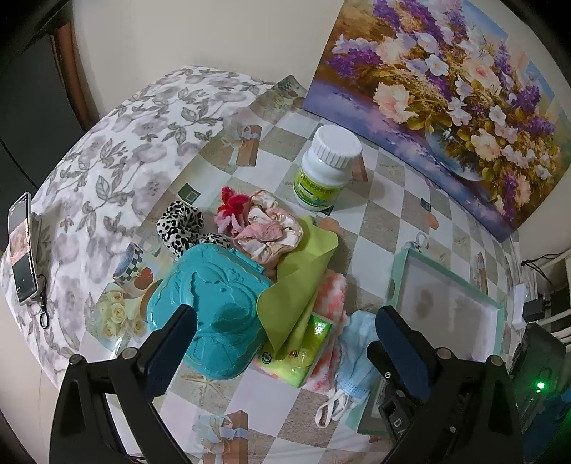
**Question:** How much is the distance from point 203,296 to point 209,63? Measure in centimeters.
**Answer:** 59.1 cm.

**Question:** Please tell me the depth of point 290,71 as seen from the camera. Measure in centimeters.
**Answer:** 37.9 cm.

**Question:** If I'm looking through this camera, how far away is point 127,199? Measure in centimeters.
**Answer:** 23.9 cm.

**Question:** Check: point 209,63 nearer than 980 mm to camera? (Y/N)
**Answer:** Y.

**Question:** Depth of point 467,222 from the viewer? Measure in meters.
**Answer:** 0.344 m.

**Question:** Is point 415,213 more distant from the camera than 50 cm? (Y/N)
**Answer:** N.

